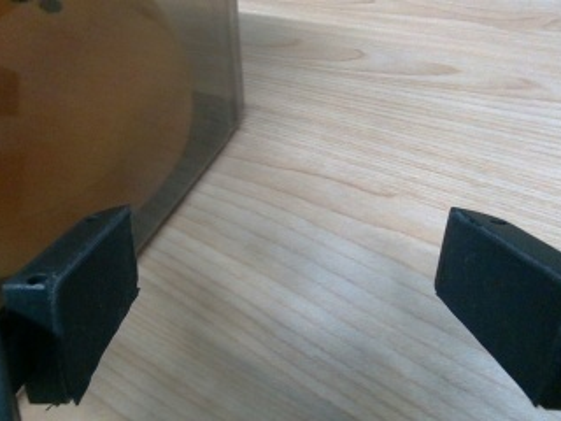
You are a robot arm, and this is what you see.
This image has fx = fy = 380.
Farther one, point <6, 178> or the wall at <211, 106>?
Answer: wall at <211, 106>
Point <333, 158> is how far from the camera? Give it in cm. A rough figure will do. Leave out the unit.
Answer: 18
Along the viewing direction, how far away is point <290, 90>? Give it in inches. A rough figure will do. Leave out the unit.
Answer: 8
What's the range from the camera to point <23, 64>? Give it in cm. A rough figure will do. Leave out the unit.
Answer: 9
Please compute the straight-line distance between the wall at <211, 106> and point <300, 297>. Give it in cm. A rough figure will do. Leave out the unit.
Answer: 9
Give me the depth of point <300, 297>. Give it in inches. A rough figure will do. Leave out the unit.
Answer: 5
